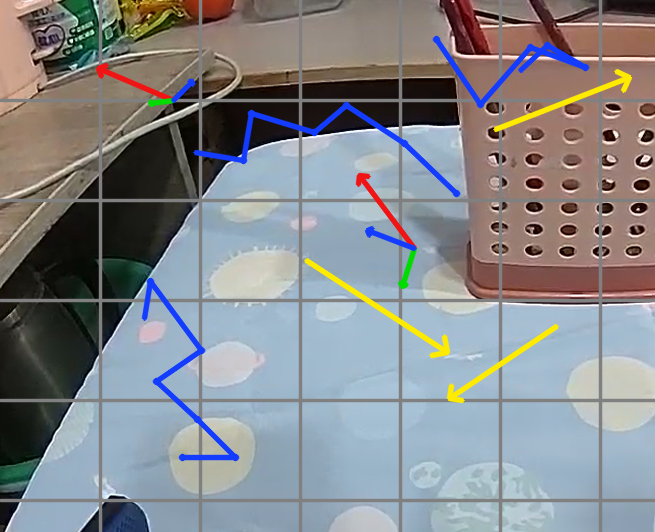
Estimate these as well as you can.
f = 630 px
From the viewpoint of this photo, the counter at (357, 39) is 67.8 cm away.
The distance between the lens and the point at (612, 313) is 32.3 cm.
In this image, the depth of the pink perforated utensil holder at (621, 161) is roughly 28.6 cm.
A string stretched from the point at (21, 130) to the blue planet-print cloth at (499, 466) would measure 53.2 cm.
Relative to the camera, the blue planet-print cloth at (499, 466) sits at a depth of 26.3 cm.
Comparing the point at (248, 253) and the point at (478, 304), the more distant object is the point at (248, 253).
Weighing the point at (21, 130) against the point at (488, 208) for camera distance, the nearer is the point at (488, 208).
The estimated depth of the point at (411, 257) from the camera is 40.1 cm.
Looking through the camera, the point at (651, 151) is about 27.9 cm away.
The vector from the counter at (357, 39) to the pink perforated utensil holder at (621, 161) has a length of 45.7 cm.
